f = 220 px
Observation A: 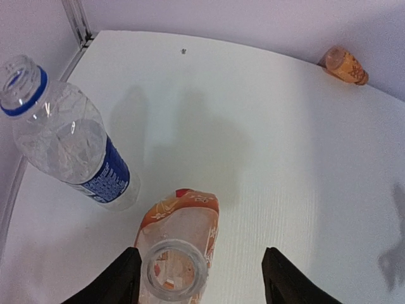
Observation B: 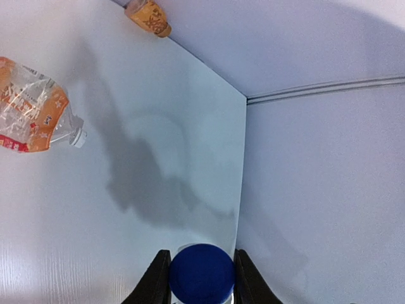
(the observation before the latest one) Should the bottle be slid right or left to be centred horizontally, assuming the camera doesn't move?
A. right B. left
A.
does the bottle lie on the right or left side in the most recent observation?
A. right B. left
B.
